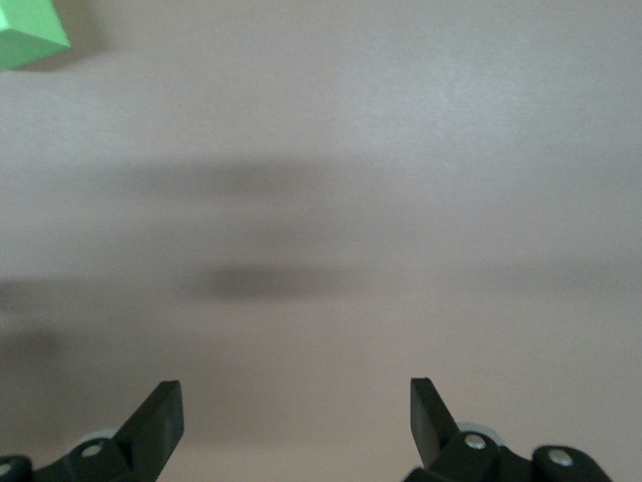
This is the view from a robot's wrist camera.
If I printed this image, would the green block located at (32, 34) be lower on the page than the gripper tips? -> No.
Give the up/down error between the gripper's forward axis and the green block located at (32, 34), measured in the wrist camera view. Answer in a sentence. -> According to the wrist camera, the green block located at (32, 34) sits relative to the claw's center line at 197 mm up.
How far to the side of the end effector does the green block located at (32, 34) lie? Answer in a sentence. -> To be in line with the green block located at (32, 34), the fingertips should slide 202 mm left.
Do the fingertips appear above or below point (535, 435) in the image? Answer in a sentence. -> The fingertips appear above point (535, 435) in the image.
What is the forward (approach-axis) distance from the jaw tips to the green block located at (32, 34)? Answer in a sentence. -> Ignoring sideways offset, the green block located at (32, 34) is ahead of the fingertips along the gripper's axis by 145 mm.
